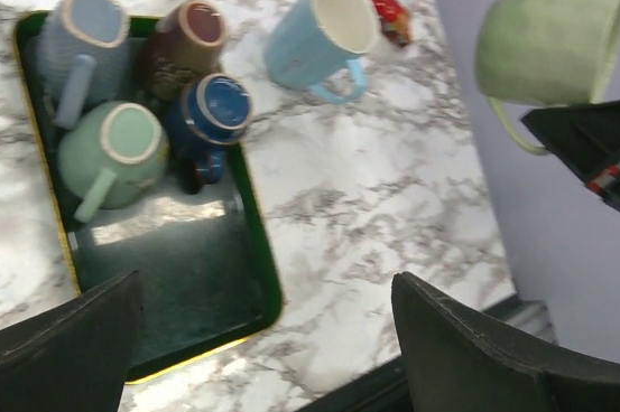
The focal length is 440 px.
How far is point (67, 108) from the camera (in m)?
0.326
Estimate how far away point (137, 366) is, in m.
0.369
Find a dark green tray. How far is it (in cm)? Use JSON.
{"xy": [199, 247], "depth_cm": 41.9}
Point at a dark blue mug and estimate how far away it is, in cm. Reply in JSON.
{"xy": [209, 119], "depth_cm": 35.6}
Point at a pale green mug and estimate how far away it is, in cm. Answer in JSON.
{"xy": [111, 158], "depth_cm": 32.8}
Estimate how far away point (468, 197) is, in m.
0.665
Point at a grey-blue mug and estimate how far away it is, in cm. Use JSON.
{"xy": [84, 49], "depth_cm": 31.0}
